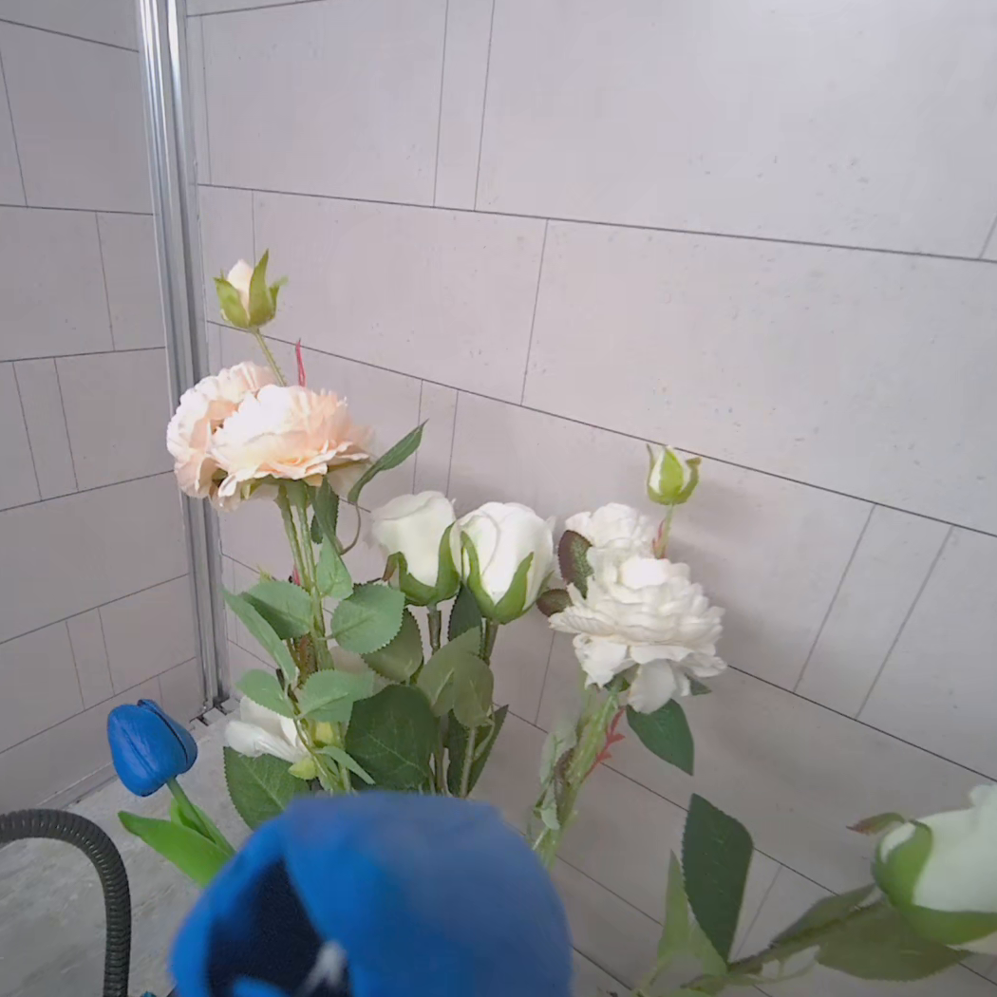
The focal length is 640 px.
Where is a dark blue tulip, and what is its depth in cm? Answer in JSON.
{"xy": [150, 743], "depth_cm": 29.4}
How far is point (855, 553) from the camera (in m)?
0.378
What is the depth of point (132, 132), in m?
0.597
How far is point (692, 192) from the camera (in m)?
0.366
